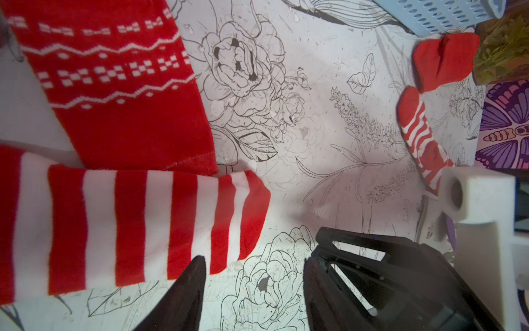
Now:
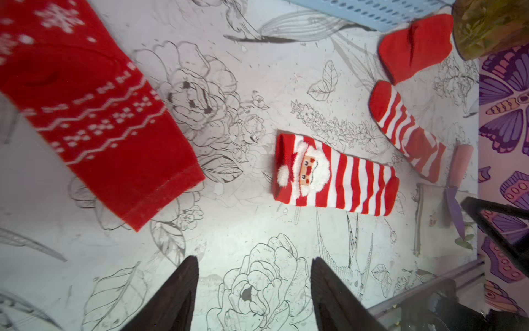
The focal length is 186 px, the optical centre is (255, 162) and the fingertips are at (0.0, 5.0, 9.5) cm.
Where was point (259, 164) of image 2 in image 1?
[293, 148]
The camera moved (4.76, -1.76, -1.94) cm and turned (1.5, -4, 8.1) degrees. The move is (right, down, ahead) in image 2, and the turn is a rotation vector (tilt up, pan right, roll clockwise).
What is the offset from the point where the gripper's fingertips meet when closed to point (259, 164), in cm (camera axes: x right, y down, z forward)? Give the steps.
In image 1: (293, 148)
Lens distortion: small
Corrected for the turn = (293, 148) rotated by (-1.5, 4, -8.1) degrees = (305, 146)
Disparity in x = 305 - 259 = 46 px
Pixels from centre = 305 - 255 = 50 px
Depth = (focal length · move right - pixels from centre · move ahead) / disparity = (186 · 4.76 - 50 · (-1.94)) / 46 = (885.36 - (-97)) / 46 = 982.36 / 46 = 21.4 cm
Right of the camera = (x - centre x) · depth / focal length = (259 - 255) · 21.4 / 186 = 0.5 cm
Down from the camera = (y - centre y) · depth / focal length = (164 - 162) · 21.4 / 186 = 0.2 cm
From the fingertips = (right, down, depth) - fingertips = (0.5, 0.2, 21.4) - (0.0, 5.0, 9.5) = (0.5, -4.8, 11.9) cm
Between the fingers? no
